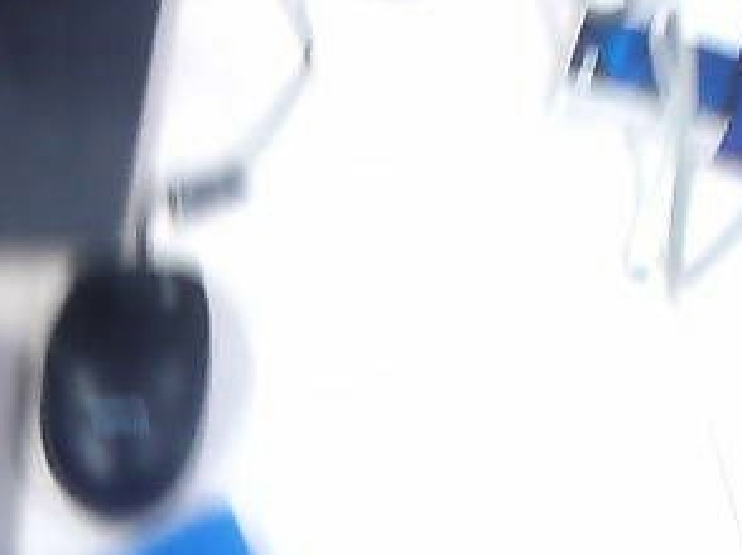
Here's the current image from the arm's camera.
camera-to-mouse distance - 16.0 inches
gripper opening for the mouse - 2.3 inches
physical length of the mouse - 3.8 inches
